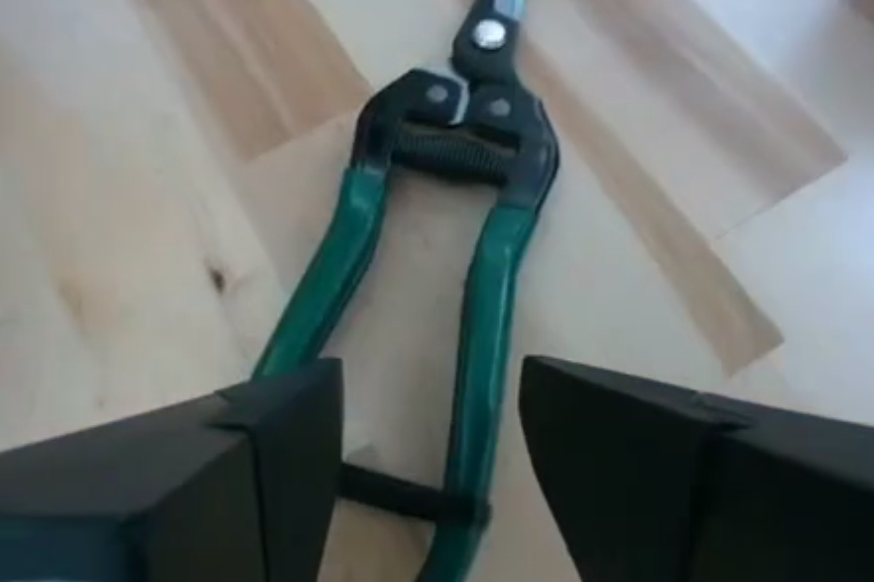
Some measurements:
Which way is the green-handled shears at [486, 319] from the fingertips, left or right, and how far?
1.2 centimeters right

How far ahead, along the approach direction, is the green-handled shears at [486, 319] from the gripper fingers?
Approx. 2.5 centimeters

